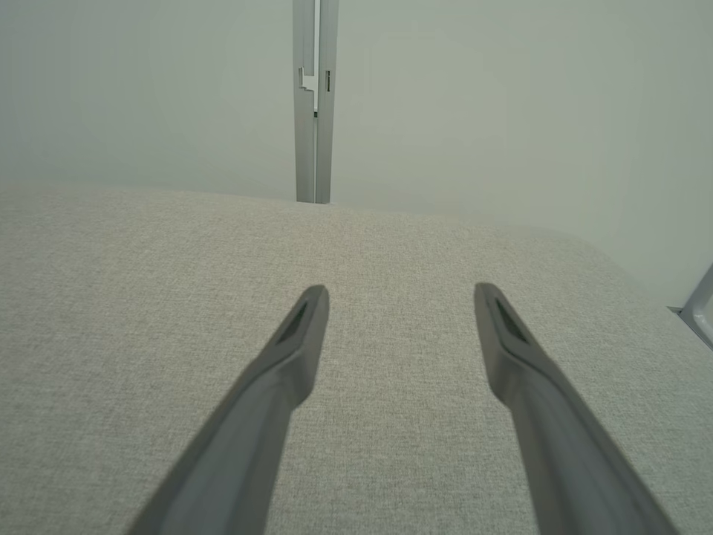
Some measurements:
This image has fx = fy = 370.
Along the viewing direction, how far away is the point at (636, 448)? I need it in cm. The depth is 21.7 centimetres.
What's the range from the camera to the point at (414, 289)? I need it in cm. That's 32.2 centimetres.
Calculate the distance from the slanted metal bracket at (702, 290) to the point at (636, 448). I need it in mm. Roughly 972 millimetres.
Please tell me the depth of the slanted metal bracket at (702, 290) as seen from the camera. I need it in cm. The camera is 86.4 centimetres from the slanted metal bracket at (702, 290).
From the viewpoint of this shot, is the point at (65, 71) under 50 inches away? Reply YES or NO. YES
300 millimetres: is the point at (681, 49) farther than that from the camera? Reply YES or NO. YES
